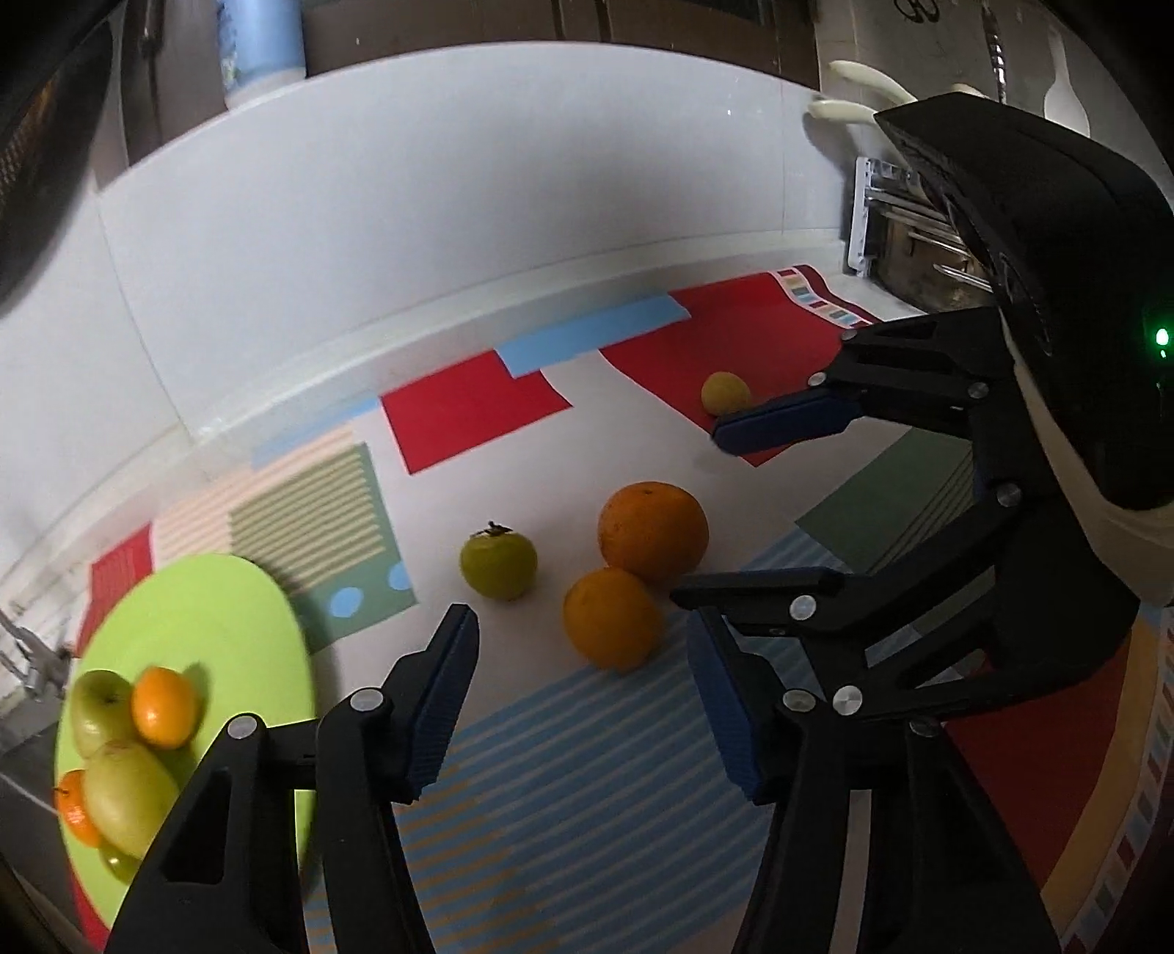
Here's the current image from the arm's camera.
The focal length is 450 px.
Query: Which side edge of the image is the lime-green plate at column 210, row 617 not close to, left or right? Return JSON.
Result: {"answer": "right"}
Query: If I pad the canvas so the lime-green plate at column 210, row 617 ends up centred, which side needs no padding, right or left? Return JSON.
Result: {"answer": "right"}
